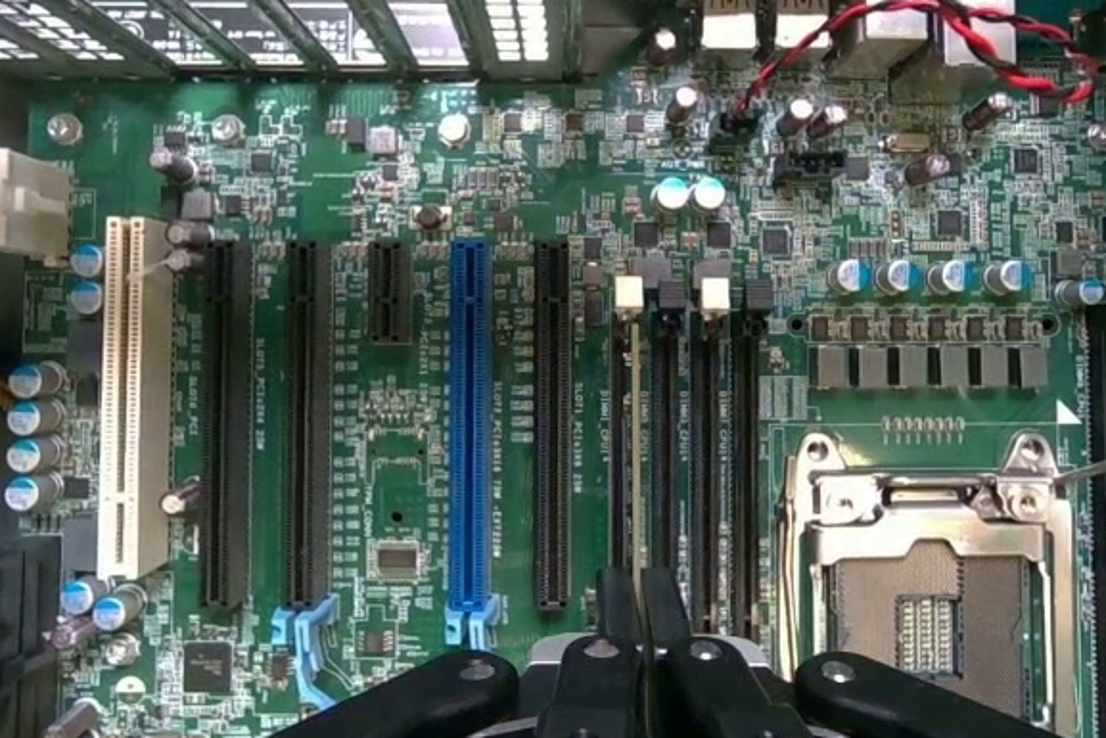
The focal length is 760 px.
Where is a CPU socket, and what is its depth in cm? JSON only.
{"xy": [928, 599], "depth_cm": 19.1}
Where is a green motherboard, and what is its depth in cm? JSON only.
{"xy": [411, 472], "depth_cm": 19.2}
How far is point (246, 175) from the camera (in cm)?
19.4
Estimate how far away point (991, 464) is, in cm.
19.5
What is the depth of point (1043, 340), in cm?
19.7
